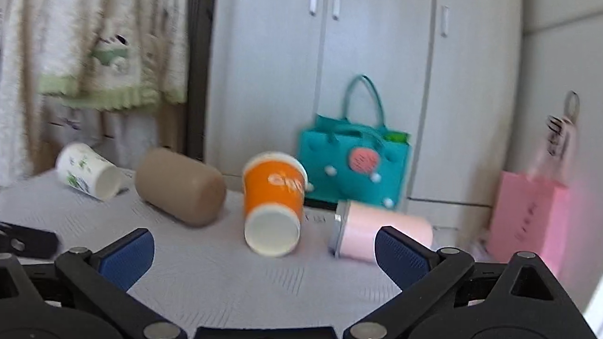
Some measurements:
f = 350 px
How wide does the hand have to open to take the orange paper cup at pixel (276, 179), in inches?
2.6 inches
Identify the one closer to the camera: the orange paper cup at pixel (276, 179) or the pink paper bag at pixel (531, 209).
the orange paper cup
